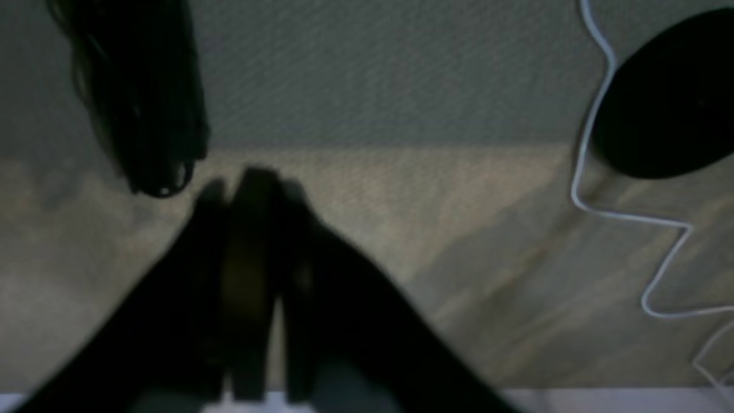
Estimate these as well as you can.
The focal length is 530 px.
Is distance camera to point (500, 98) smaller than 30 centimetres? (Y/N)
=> N
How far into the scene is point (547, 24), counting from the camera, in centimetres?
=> 59.3 centimetres
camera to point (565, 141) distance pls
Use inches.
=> 26.9 inches
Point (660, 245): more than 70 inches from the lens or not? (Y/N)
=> N
